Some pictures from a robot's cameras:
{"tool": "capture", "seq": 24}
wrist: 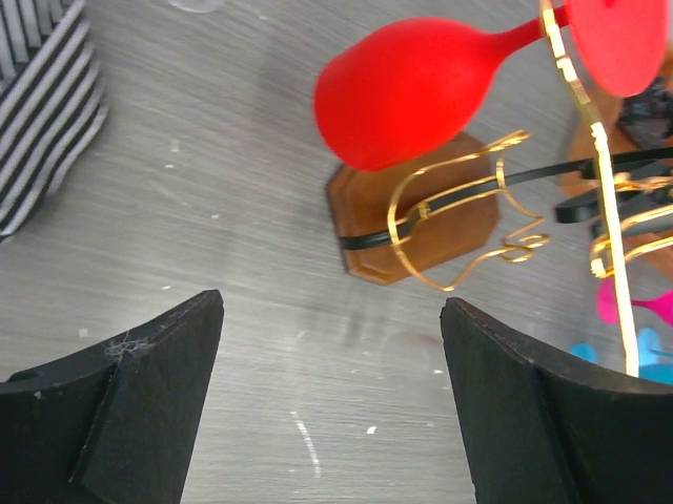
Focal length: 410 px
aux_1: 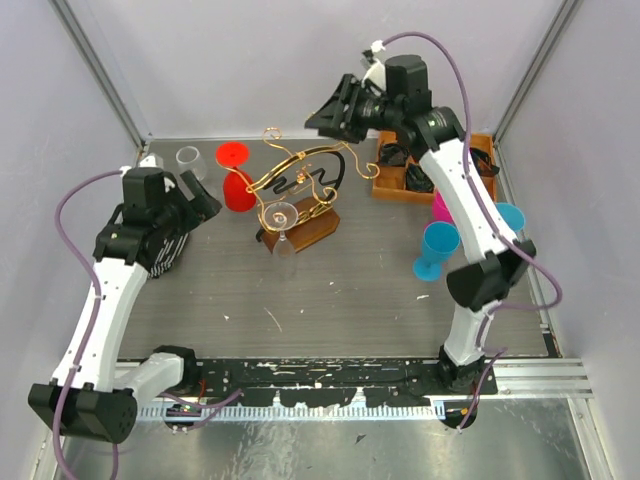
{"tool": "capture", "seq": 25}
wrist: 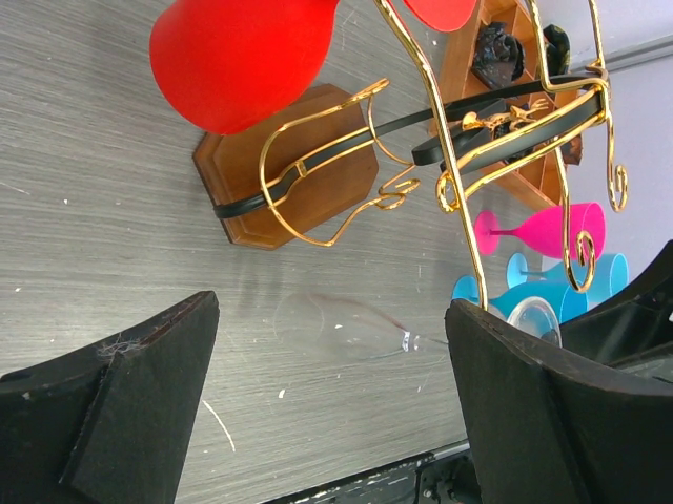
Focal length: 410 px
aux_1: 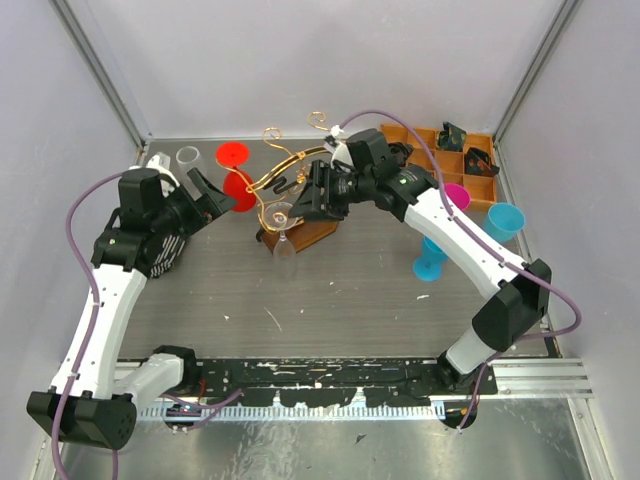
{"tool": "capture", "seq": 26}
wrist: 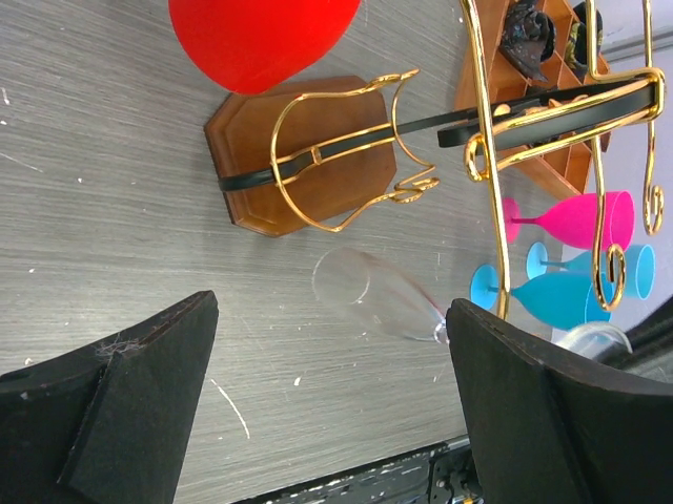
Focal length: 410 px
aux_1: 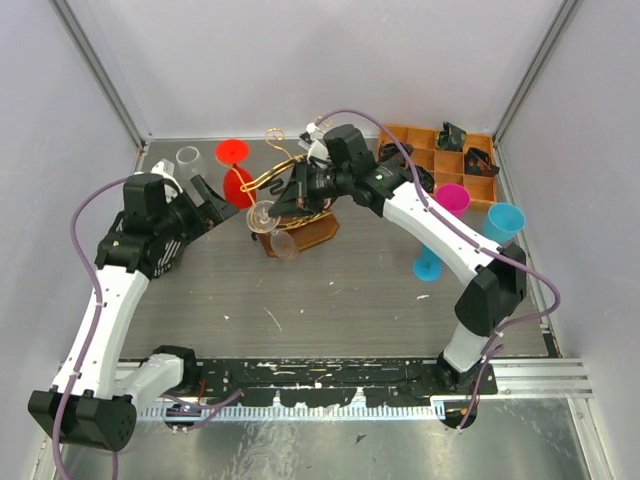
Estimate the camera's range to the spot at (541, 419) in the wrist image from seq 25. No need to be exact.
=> 0.08 meters.
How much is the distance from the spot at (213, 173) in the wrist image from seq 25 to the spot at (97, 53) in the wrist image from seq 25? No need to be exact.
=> 0.13 meters.
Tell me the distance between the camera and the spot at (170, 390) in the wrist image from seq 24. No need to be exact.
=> 0.10 meters.
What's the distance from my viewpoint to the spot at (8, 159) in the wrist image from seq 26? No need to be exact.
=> 0.28 meters.
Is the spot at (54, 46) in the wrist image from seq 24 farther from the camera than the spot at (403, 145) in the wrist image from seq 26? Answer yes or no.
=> No.
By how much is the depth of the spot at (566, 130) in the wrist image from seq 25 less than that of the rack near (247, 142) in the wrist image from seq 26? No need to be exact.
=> 0.16 meters.
